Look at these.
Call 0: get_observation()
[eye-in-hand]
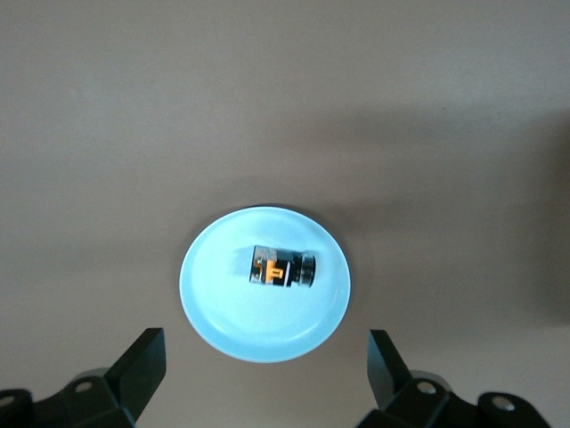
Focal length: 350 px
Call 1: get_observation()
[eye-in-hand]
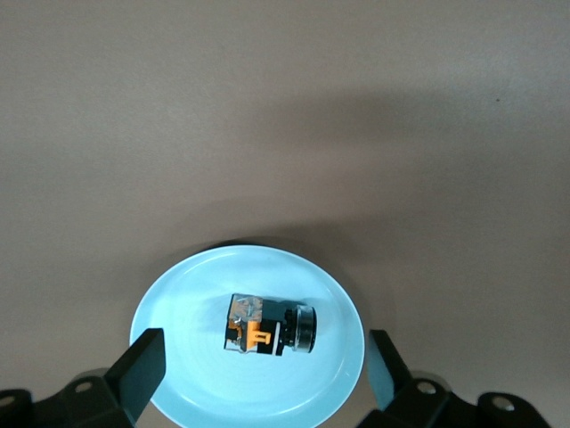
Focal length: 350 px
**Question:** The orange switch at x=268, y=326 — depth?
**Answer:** It's about 247mm away.

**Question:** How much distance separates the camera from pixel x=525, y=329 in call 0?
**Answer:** It's roughly 416mm from the lens.

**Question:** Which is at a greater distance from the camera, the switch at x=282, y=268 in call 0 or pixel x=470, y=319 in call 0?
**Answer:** pixel x=470, y=319 in call 0

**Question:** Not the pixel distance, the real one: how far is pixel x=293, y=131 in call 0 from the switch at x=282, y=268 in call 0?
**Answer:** Somewhere around 139mm.

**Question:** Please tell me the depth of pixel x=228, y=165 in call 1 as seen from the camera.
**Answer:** I'd say 250mm.

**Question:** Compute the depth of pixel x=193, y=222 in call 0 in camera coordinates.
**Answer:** Roughly 372mm.

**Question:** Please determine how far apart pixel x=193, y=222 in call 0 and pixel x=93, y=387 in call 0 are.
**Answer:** It comes to 275mm.

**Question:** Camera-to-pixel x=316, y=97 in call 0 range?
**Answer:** Estimated at 341mm.

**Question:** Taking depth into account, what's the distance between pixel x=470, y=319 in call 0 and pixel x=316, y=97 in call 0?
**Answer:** That's roughly 314mm.

